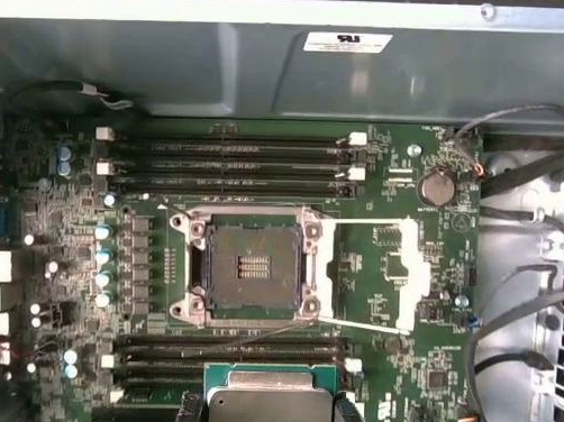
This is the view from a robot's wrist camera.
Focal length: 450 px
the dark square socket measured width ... 5.8 cm
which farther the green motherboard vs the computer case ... the green motherboard
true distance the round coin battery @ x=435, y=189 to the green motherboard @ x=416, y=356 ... 10.8 cm
